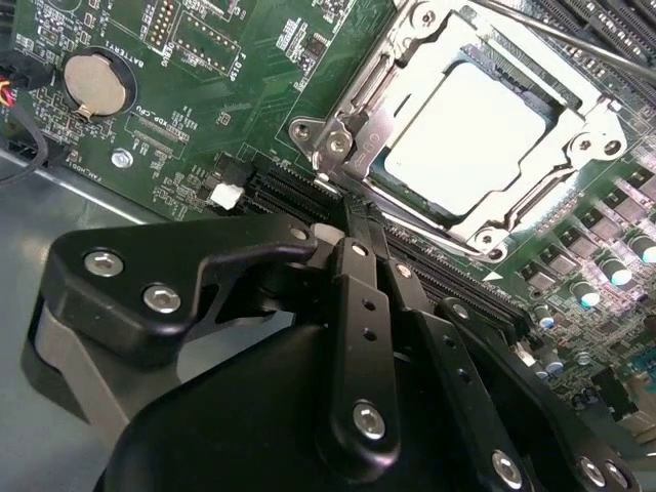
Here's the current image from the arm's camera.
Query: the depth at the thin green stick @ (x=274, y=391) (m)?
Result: I can't answer that: there isn't a thin green stick in the photo.
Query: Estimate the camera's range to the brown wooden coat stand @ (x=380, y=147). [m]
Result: I don't see the brown wooden coat stand anywhere in the frame.
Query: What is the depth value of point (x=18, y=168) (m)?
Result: About 0.147 meters
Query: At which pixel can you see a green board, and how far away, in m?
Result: (x=247, y=92), 0.138 meters
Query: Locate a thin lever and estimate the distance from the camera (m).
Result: (x=568, y=39), 0.122 meters
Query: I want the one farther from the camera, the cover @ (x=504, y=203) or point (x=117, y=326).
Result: The cover @ (x=504, y=203)
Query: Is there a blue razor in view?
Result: No
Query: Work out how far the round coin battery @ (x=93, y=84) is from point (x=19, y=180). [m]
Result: About 0.046 meters
